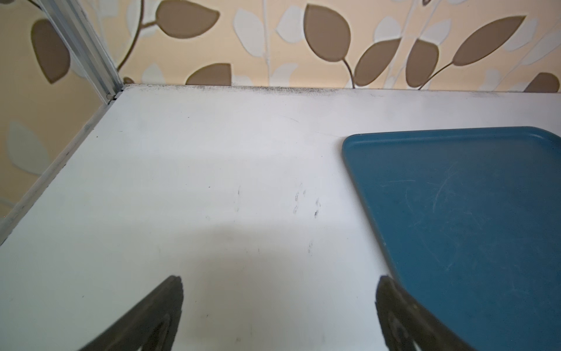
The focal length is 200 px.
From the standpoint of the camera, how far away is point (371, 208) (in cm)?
22.6

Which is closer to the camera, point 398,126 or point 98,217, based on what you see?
point 98,217

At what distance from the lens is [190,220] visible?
21.3cm

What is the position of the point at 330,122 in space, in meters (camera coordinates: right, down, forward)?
(0.087, -0.083, 0.334)

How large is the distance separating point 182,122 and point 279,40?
22.7 centimetres

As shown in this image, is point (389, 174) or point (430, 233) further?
point (389, 174)

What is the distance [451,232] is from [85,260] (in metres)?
0.375

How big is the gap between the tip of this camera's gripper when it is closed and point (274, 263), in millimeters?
101

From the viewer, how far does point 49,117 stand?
27.8 centimetres

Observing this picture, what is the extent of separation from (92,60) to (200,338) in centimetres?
44.2

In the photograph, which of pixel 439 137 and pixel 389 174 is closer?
pixel 389 174

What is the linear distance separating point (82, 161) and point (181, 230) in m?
0.180

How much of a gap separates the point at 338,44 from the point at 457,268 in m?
0.376

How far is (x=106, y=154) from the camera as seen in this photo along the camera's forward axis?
0.266m

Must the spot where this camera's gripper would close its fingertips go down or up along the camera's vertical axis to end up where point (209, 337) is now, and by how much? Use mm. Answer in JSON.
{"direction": "down", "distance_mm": 71}

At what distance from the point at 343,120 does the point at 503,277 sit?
10.17 inches

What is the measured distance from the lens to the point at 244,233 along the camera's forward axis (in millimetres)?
208

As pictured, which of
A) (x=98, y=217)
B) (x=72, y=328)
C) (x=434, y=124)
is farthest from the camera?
(x=434, y=124)

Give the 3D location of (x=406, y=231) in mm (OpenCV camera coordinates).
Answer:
(139, 58, 213)

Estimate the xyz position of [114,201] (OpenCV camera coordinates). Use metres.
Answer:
(-0.188, 0.030, 0.224)

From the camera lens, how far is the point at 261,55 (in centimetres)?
38.0

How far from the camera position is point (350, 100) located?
37.7 centimetres

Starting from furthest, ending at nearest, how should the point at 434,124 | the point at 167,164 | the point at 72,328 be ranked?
the point at 434,124 → the point at 167,164 → the point at 72,328

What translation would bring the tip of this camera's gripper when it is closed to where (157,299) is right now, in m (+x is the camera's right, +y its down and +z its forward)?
(-0.048, -0.004, -0.018)

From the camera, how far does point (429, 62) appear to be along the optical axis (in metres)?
0.414

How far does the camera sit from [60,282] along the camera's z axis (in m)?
0.174

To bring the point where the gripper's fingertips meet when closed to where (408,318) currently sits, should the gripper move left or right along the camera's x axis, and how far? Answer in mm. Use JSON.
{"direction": "right", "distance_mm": 47}
